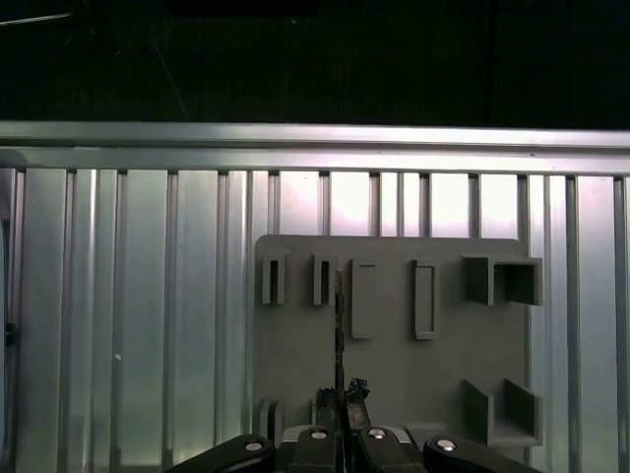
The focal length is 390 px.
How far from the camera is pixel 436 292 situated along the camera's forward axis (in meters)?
0.286

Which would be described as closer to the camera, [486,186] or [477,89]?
[486,186]

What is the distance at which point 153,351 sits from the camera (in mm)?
297

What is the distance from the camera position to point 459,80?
3.639 ft

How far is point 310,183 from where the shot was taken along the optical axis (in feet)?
1.003

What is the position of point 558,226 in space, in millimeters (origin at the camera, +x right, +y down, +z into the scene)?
(196, -12, 310)

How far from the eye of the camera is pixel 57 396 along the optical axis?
0.296m

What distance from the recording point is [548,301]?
30.7cm

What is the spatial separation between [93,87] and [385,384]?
115.7 centimetres

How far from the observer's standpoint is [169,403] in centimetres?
29.7

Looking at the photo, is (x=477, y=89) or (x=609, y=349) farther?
(x=477, y=89)

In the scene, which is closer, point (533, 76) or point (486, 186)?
point (486, 186)

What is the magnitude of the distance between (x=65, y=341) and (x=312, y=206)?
0.216 meters

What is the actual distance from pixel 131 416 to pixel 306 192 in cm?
21.8

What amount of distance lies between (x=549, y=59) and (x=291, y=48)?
0.752 metres

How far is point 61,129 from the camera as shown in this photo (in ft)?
0.987

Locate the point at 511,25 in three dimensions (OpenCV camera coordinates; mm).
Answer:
(577, -632, 1125)

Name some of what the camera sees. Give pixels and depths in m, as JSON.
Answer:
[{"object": "grey tray", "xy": [394, 366], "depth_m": 0.296}]
